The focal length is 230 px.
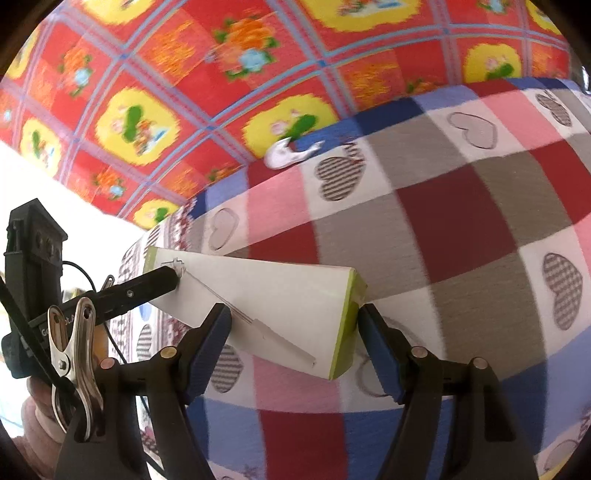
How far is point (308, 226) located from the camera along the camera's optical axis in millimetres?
198

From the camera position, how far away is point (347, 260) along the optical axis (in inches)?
6.64

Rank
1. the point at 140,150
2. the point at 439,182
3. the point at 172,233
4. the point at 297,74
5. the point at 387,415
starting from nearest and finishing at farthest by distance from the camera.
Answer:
the point at 387,415 → the point at 439,182 → the point at 297,74 → the point at 140,150 → the point at 172,233

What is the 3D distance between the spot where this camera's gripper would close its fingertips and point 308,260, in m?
0.064

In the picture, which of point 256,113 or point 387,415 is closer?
point 387,415

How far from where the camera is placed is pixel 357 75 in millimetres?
181

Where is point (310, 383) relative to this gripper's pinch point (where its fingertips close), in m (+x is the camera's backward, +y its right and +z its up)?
(-0.016, 0.009, -0.063)

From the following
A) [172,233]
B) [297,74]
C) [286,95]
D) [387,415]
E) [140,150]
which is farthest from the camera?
[172,233]

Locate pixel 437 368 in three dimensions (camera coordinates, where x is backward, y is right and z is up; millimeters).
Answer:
(-62, 50, -43)

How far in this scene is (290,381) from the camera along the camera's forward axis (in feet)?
0.503

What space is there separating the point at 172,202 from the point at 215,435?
348 millimetres

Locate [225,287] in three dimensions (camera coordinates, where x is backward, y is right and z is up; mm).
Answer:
(-128, -42, -23)

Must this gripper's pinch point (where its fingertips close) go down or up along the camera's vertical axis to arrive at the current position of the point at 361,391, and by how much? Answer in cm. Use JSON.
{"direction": "down", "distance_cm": 6.0}

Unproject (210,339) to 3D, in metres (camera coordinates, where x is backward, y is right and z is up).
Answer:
(-0.087, -0.037, -0.039)

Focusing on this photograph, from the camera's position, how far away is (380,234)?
6.36 inches

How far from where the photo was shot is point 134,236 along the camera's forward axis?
1.392 feet

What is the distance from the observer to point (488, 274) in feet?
0.356

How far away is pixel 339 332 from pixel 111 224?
50.7cm

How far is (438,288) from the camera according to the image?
12.6 cm

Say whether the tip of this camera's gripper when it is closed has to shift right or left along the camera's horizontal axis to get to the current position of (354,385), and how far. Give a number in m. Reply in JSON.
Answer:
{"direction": "right", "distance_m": 0.038}

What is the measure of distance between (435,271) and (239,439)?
0.217 meters

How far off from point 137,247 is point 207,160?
0.279 metres

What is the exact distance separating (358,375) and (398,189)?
14.2 cm

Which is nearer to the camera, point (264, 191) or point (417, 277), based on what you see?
point (417, 277)

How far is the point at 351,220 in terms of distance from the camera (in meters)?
0.179
